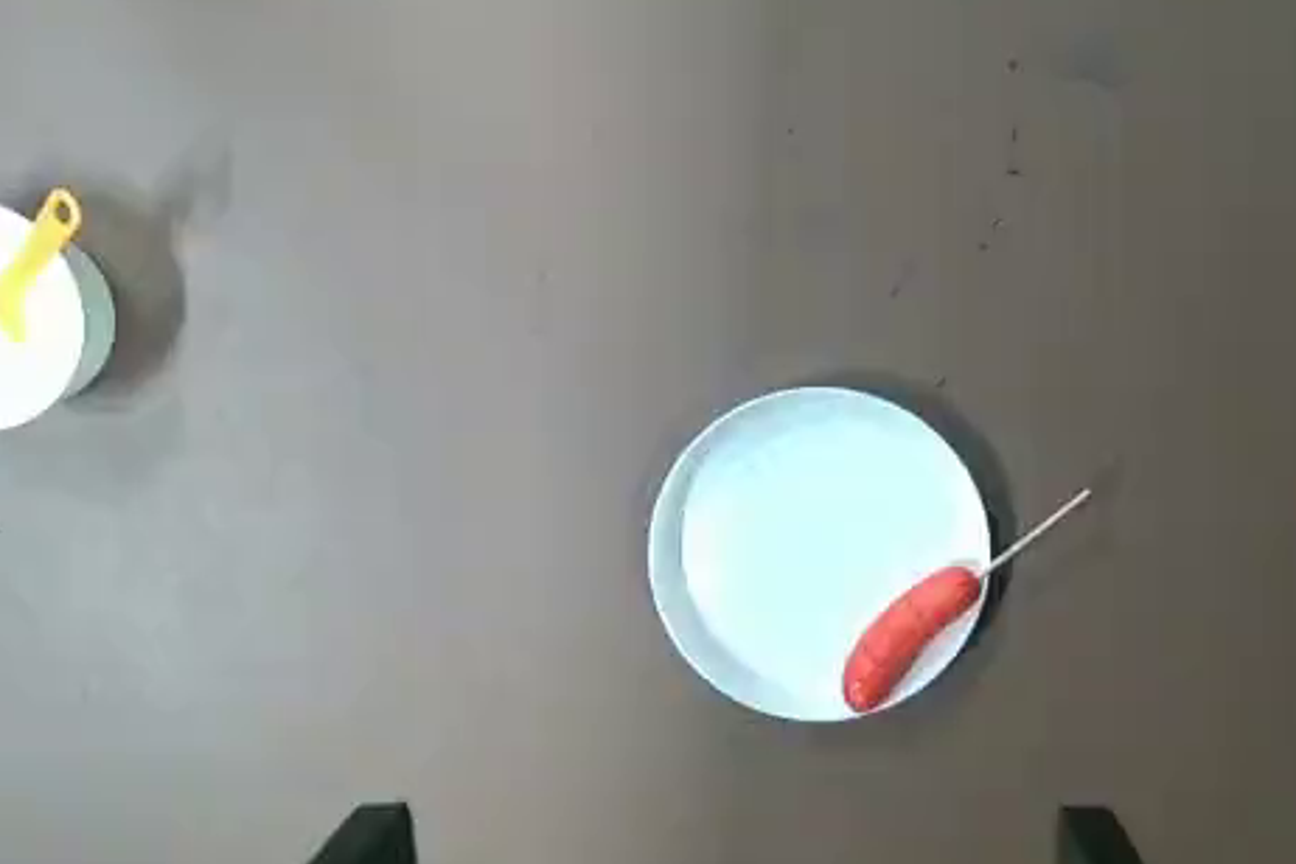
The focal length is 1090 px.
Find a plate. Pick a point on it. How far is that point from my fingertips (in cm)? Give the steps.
Where the fingertips would meet: at (743, 817), depth: about 15.6 cm
Plate: at (772, 531), depth: about 59.7 cm
Ahead = object depth - fingertip depth = 59.7 - 15.6 = 44.1 cm
Right of the fingertips: about -0.8 cm
Down from the fingertips: about -0.3 cm
Total distance = sqrt(ahead^2 + right^2 + down^2) = sqrt(44.1^2 + (-0.8)^2 + (-0.3)^2) = 44.1 cm
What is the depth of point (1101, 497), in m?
0.596
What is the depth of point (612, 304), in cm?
58.8
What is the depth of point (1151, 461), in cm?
59.3
